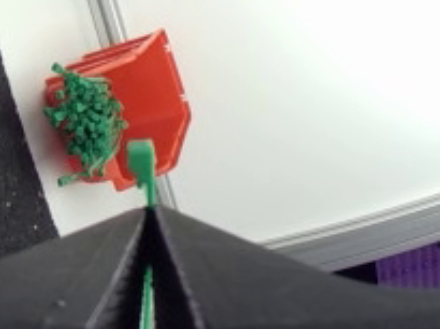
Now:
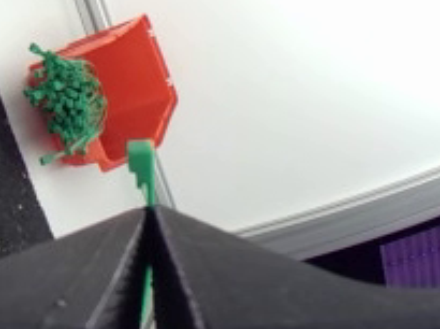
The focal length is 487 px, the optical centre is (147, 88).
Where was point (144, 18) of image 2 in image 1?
[162, 33]
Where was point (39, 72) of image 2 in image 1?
[60, 91]
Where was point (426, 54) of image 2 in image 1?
[438, 80]
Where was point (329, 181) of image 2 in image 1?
[335, 202]
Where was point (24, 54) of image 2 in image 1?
[43, 70]
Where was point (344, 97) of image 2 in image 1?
[355, 120]
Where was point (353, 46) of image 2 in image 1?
[367, 69]
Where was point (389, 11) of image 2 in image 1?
[405, 36]
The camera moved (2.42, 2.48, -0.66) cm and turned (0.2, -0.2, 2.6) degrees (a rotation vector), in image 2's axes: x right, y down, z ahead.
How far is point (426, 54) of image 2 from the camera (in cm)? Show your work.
Same point in image 1: (438, 80)
Lens distortion: too large to triangulate
Estimated depth ≈ 74.1 cm
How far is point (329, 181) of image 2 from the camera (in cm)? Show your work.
Same point in image 1: (335, 202)
Lens distortion: too large to triangulate
Estimated depth ≈ 81.3 cm
